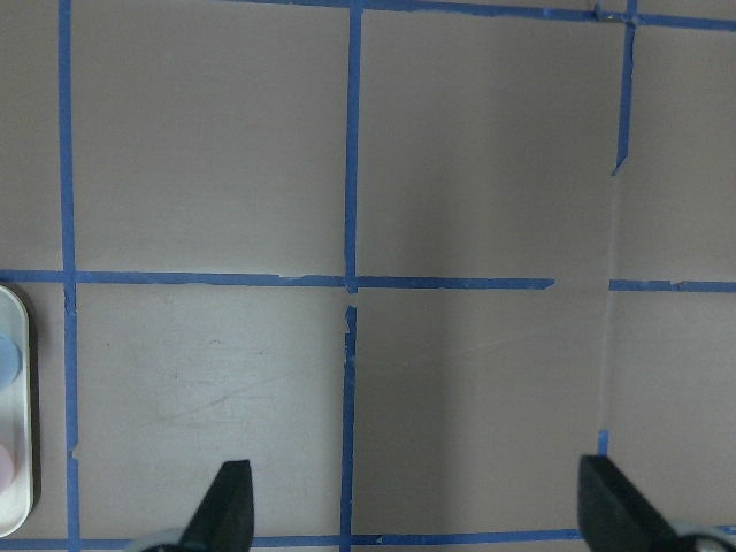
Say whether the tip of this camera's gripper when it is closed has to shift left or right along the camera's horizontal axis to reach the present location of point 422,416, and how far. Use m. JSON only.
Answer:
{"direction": "right", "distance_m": 0.035}

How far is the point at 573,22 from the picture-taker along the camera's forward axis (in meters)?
0.47

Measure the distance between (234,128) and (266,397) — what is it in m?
0.24

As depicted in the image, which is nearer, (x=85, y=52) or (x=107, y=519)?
(x=85, y=52)

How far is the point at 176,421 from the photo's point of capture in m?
0.47

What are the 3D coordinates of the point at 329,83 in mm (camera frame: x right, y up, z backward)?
(-36, 168, -461)

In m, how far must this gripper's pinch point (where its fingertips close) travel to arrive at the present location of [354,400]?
0.33

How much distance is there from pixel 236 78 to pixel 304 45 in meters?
0.07

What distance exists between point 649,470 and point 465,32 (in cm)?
44.2

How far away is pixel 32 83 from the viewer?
443mm

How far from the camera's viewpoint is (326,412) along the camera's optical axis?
484mm

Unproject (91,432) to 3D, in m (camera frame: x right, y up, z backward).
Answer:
(-0.247, -0.137, -0.470)

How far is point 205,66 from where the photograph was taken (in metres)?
0.45

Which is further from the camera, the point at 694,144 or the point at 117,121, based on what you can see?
the point at 694,144

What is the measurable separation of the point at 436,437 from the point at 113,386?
0.29 metres

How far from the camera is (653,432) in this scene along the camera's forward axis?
50.8 centimetres

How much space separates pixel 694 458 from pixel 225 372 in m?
0.45

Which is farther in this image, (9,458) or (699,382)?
(699,382)

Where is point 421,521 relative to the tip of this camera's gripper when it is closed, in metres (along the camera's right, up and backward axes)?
(0.034, -0.170, -0.338)

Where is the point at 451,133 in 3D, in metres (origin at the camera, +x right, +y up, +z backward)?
(0.071, 0.128, -0.472)

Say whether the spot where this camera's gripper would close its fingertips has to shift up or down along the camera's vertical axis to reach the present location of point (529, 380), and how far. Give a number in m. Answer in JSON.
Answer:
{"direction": "down", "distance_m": 0.037}

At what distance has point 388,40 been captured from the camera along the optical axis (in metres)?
0.46

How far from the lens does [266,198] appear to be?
1.526 feet

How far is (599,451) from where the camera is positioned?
50.5cm

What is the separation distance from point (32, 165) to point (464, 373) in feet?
1.36
